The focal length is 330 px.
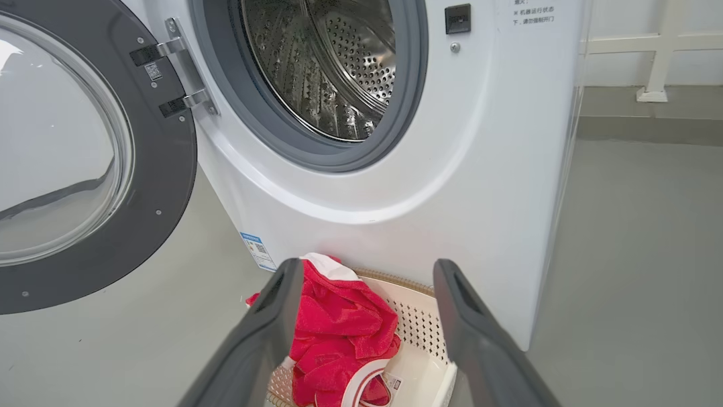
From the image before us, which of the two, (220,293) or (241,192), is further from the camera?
(220,293)

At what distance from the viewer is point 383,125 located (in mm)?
385

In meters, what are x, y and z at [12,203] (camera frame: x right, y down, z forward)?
(-0.428, -0.001, 0.380)

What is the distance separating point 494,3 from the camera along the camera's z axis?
0.854 feet

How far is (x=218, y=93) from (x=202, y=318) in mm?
485

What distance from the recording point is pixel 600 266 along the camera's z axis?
1.969 ft

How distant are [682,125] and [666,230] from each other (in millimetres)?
407

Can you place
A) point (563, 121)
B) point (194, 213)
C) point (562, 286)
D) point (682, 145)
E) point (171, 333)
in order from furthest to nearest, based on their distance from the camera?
point (194, 213) > point (682, 145) > point (171, 333) > point (562, 286) > point (563, 121)

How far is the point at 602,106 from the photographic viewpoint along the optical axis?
95.2 centimetres

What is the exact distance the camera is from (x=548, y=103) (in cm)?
27.8

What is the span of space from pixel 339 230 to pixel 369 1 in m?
0.47

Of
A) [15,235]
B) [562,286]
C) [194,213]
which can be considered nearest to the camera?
[15,235]

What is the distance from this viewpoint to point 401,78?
1.130 feet

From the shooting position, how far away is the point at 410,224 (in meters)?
0.44

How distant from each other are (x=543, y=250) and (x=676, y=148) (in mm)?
808

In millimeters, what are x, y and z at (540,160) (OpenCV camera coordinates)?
(167, -40, 309)

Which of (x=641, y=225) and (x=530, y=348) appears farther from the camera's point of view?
(x=641, y=225)

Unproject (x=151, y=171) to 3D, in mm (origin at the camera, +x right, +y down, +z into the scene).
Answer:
(-314, -47, 484)

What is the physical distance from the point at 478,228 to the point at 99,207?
51.0cm

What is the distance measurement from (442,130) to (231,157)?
37.3 centimetres

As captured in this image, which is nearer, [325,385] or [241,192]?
[325,385]

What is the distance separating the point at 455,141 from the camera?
0.35 m

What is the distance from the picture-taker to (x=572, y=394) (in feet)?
1.42
